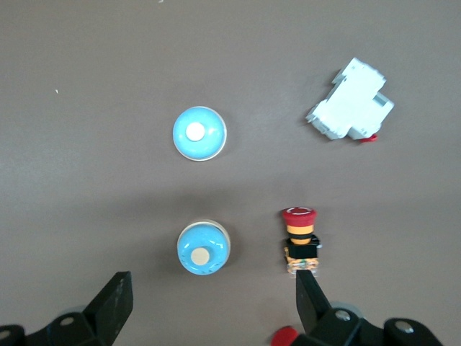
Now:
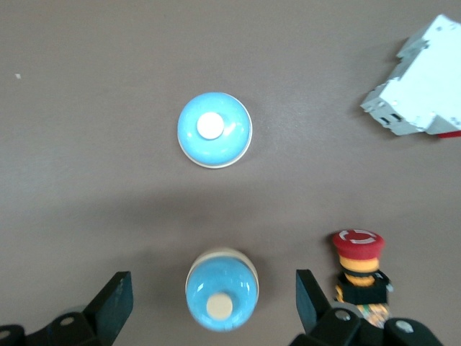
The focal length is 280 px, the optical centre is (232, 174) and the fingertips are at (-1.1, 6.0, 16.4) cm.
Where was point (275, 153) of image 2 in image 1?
[243, 151]
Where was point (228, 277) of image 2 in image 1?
[207, 238]
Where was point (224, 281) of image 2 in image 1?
[204, 240]
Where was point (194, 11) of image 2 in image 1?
[186, 46]
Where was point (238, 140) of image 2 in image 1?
[215, 142]
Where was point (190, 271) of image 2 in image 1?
[180, 234]
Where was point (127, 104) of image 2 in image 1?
[136, 113]
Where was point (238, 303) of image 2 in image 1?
[213, 255]
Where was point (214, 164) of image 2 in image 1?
[199, 158]
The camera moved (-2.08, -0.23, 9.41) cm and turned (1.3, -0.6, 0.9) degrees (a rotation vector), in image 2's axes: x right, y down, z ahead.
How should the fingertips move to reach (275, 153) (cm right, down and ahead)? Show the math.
Match in image 1: (243, 151)
Lens distortion: small
With the camera's turn undone = (243, 151) rotated by (-1.3, 0.6, -0.9) degrees = (246, 157)
Disparity in x = 246 - 275 = -29 px
Pixels from centre = 246 - 232 = 14 px
Depth = (focal length × move right - pixels from centre × move ahead) / disparity = (280 × (-2.08) - 14 × 9.41) / (-29) = (-582.4 - 131.74) / (-29) = -714.14 / (-29) = 24.6 cm
Right of the camera = (x - centre x) × depth / focal length = (275 - 232) × 24.6 / 280 = 3.8 cm
Down from the camera = (y - centre y) × depth / focal length = (153 - 174) × 24.6 / 280 = -1.8 cm
From the fingertips = (right, down, depth) - fingertips = (3.8, -1.8, 24.6) - (-1.1, 6.0, 16.4) = (4.9, -7.8, 8.2) cm
Would the fingertips close on that exact spot? no
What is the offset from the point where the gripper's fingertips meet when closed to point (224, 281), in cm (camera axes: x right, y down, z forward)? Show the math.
Match in image 1: (204, 240)
Lens distortion: small
With the camera's turn undone = (204, 240) rotated by (-1.3, 0.6, -0.9) degrees = (208, 247)
Disparity in y = 247 - 281 = -34 px
Pixels from centre = 247 - 174 = 73 px
Depth = (focal length × move down - pixels from centre × move ahead) / disparity = (280 × (-0.23) - 73 × 9.41) / (-34) = (-64.4 - 686.93) / (-34) = -751.33 / (-34) = 22.1 cm
Right of the camera = (x - centre x) × depth / focal length = (224 - 232) × 22.1 / 280 = -0.6 cm
Down from the camera = (y - centre y) × depth / focal length = (281 - 174) × 22.1 / 280 = 8.4 cm
From the fingertips = (right, down, depth) - fingertips = (-0.6, 8.4, 22.1) - (-1.1, 6.0, 16.4) = (0.5, 2.4, 5.7) cm
Would the fingertips close on that exact spot? no
